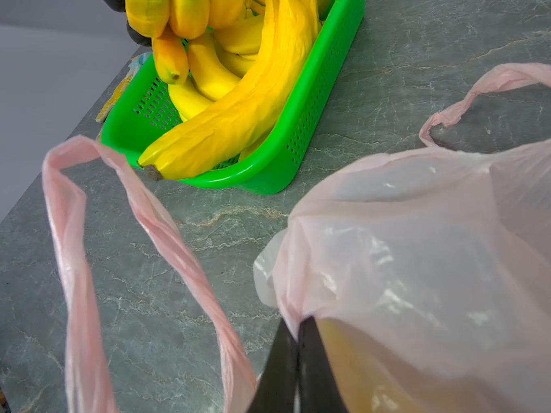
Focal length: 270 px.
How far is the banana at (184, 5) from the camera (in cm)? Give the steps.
True span ≈ 3.9 cm
Edges: (171, 5), (209, 5)
Apparent span = 209 − 171 = 38 px
Distance = focal length × true span / apparent span = 270 × 3.9 / 38 = 27.7 cm
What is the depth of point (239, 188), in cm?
29.9
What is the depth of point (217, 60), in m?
0.320
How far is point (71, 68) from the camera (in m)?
0.608
